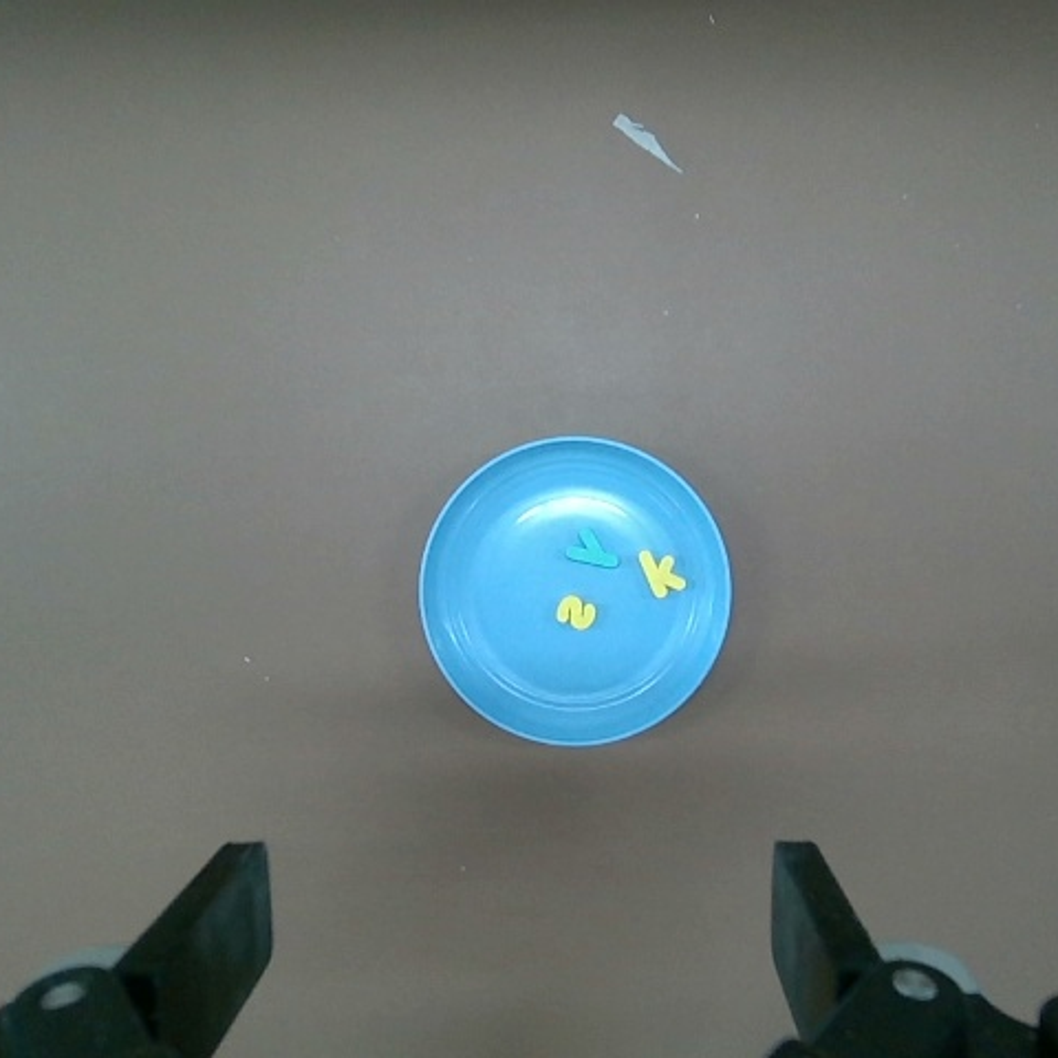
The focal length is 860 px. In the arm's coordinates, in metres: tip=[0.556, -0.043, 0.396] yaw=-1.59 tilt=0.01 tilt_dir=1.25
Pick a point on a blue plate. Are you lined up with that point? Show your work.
Blue plate: pixel (574, 578)
Where the gripper would land: (570, 583)
Gap right in the image: about 0.003 m
Gap up in the image: about 0.003 m
Image right, in the arm's axes = (cos(yaw), sin(yaw)) = (cos(-1.59), sin(-1.59)) = (-0.019, -1.000)
Image up, in the arm's axes = (-sin(yaw), cos(yaw)) = (1.000, -0.019)
Move = gap right * image right + gap up * image up = 0.003 * (-0.019, -1.000) + 0.003 * (1.000, -0.019) = (0.003, -0.003) m
Target = tip + move = (0.556, -0.043) + (0.003, -0.003) = (0.559, -0.046) m
Length of the move = sqrt(0.003^2 + (-0.003)^2) = 0.004 m
Lined up (within 0.02 m)? 0.004 < 0.02, so yes
